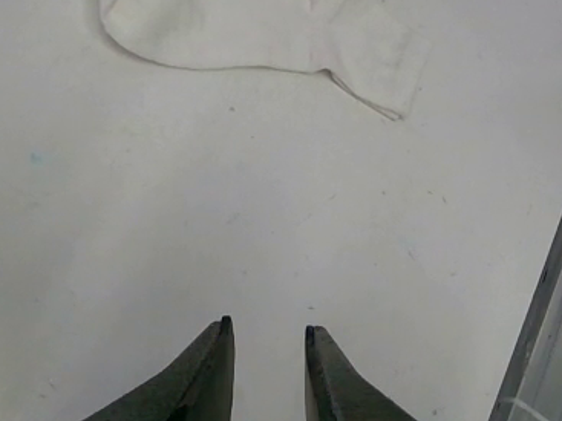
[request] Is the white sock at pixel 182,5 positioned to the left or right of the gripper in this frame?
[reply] left
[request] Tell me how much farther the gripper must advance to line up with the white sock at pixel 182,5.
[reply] 29.9 centimeters
